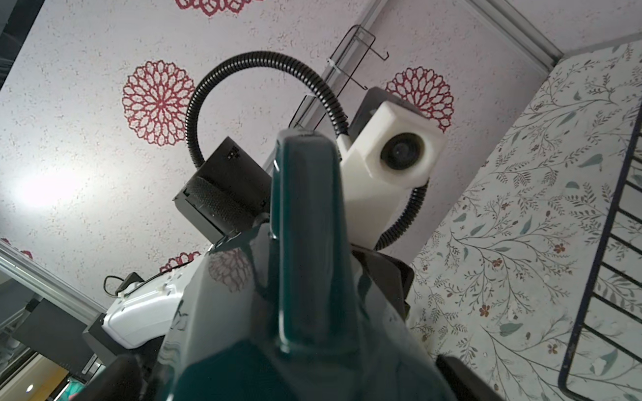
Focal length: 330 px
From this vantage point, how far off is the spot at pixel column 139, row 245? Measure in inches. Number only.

28.8

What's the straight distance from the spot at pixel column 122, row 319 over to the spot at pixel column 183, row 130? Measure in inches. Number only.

17.0

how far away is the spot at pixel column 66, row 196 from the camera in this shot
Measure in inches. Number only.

27.1

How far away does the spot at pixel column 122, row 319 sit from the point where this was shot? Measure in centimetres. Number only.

37.1

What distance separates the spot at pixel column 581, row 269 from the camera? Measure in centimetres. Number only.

43.4

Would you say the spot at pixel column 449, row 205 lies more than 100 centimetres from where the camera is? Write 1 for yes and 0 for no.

0

